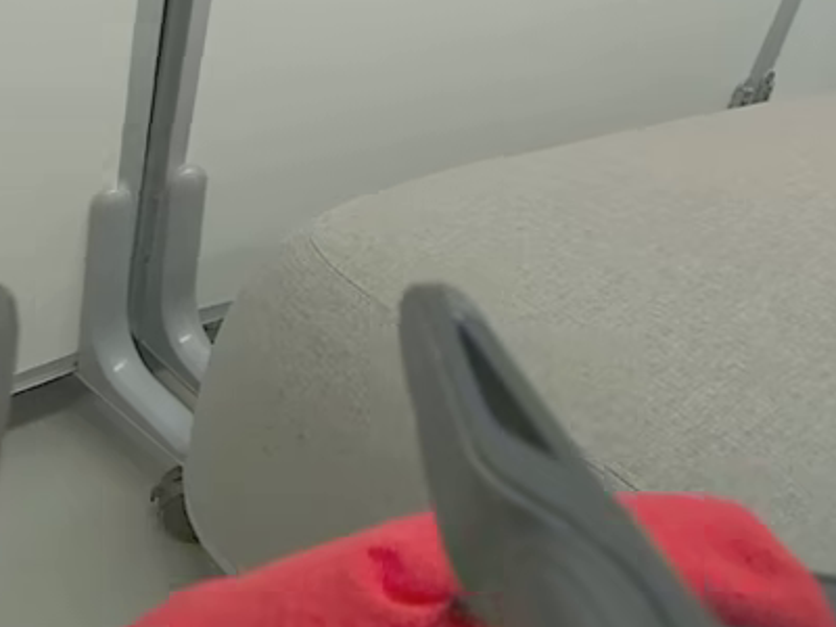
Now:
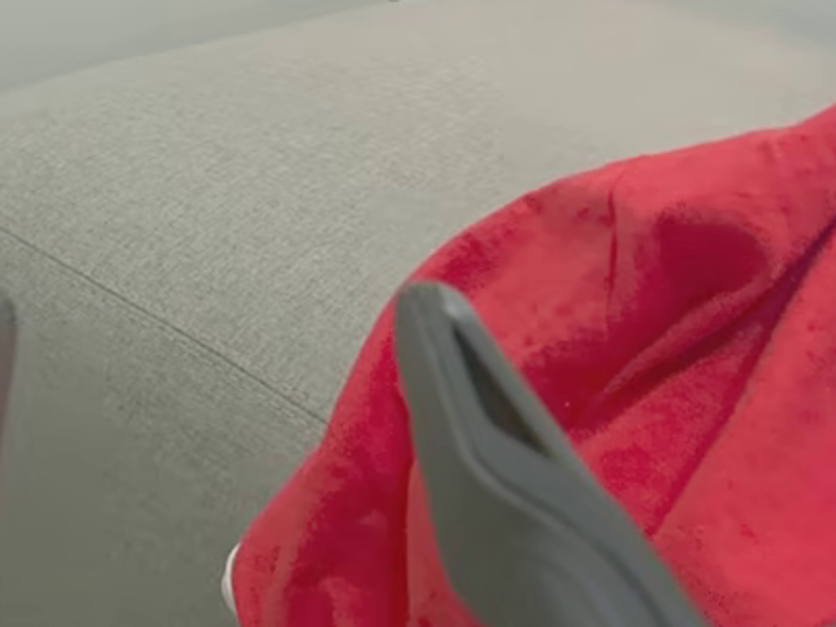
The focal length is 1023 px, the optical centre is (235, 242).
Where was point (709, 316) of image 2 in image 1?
moved
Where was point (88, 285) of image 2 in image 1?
hidden
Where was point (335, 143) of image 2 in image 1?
[722, 273]
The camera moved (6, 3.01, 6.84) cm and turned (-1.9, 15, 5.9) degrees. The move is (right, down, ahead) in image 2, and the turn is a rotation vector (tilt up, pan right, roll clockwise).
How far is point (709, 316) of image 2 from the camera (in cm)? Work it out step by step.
Same point in image 1: it moved, so can't triangulate
Estimated depth ≈ 21.6 cm
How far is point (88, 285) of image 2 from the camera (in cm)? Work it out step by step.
Same point in image 1: hidden, so can't triangulate
Estimated depth ≈ 44.1 cm
